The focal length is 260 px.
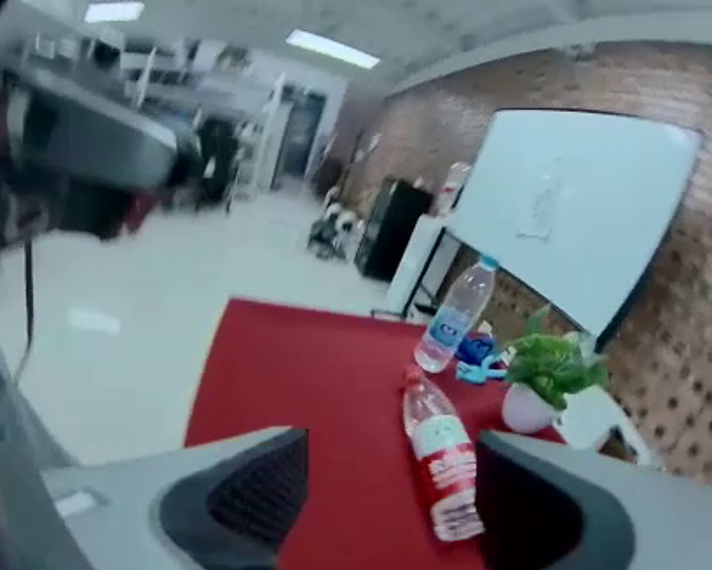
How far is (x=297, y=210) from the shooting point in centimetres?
459.0

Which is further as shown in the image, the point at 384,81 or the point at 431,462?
the point at 384,81

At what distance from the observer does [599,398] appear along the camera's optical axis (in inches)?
28.84

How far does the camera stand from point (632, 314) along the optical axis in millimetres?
792

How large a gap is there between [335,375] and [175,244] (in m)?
2.646

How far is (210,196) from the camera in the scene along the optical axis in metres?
3.381

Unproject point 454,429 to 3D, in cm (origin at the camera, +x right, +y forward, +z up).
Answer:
(11.0, 26.1, -16.6)

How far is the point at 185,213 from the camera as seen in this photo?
3041 millimetres

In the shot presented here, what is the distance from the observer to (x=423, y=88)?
10.100 ft

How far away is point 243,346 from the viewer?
0.363 metres

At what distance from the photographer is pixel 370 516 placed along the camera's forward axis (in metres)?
0.209

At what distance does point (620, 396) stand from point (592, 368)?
98.9 cm

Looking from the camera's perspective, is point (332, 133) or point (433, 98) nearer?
point (433, 98)

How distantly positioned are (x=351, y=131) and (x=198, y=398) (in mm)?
5743

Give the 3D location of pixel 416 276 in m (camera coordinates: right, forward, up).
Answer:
(0.466, 2.004, 0.070)

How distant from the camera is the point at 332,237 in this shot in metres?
3.339

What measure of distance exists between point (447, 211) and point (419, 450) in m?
1.653

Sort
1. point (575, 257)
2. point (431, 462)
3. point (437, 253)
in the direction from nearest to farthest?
1. point (431, 462)
2. point (575, 257)
3. point (437, 253)

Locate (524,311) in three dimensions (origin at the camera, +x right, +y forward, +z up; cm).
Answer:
(100.1, 137.3, -14.9)

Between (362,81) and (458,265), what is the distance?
4.217 metres

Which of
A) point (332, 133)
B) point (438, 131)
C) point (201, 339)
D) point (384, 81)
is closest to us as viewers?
point (201, 339)

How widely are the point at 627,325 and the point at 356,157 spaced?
525.8 centimetres

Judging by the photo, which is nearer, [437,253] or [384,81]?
[437,253]
